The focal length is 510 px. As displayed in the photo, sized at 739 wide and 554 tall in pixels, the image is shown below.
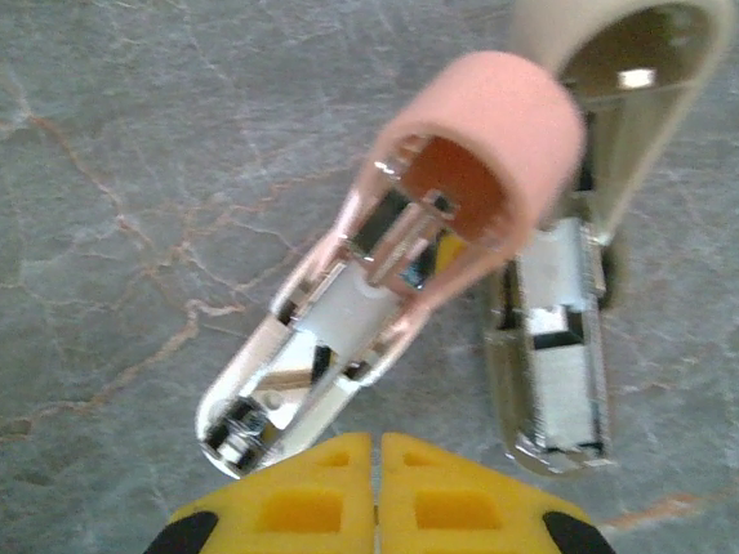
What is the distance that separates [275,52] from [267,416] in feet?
0.289

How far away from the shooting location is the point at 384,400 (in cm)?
12.8

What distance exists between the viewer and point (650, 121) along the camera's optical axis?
0.235 feet

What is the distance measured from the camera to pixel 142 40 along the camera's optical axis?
0.411ft

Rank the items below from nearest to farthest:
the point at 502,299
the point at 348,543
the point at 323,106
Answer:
the point at 348,543 → the point at 502,299 → the point at 323,106

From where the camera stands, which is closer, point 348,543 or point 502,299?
point 348,543

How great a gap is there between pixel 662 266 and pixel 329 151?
8.7 centimetres

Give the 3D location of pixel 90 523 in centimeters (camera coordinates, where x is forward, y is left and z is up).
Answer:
(13.5, 7.4, -6.5)

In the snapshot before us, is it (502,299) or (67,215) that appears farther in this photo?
(67,215)

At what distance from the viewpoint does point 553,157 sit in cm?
6.1

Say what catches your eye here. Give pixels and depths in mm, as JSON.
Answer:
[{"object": "pink stapler", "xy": [387, 286], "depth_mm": 100}, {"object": "beige stapler", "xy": [581, 220], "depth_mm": 101}]

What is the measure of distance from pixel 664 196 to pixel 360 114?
0.077 metres

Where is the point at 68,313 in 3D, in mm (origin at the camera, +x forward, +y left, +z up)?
(131, 78, -9)

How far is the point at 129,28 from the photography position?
125mm

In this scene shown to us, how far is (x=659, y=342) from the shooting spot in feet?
0.405

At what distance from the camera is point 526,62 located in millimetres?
59

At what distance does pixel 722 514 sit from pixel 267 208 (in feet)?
0.454

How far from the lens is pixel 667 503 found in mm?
126
